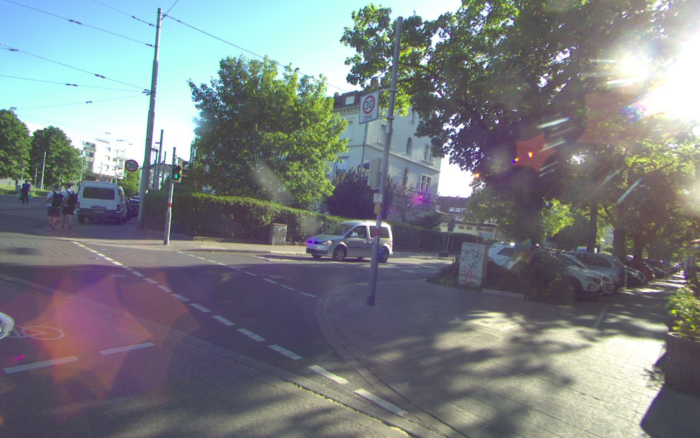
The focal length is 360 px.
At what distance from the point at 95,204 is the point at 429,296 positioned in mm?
18438

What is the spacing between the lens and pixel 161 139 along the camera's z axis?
112ft

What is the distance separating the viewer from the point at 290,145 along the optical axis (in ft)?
64.4

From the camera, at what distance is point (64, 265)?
7.52m

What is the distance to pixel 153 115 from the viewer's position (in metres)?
18.0

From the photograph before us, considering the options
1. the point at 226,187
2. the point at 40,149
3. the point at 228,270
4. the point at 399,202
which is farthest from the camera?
the point at 40,149

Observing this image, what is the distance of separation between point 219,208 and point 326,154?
8390 mm

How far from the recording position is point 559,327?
23.6ft

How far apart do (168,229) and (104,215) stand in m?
8.51

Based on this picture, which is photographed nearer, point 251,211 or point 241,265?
point 241,265

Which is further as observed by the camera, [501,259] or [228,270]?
[501,259]

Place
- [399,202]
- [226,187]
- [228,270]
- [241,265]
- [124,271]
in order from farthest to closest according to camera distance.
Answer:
[399,202], [226,187], [241,265], [228,270], [124,271]

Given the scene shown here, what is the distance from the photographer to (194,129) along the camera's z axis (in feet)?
70.8

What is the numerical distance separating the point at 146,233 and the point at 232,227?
146 inches

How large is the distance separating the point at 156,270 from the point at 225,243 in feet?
26.1

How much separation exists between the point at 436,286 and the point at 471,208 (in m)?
38.1

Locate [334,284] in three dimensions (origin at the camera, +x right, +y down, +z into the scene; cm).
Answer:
(-47, 143, 959)

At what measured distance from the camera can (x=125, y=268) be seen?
26.6 feet

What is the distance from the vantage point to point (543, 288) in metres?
10.6

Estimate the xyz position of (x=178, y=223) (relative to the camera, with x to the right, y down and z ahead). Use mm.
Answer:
(-7455, -213, 15516)

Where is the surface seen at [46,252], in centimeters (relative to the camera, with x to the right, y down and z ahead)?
(-756, 56, 890)

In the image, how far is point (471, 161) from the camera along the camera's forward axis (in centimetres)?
1032
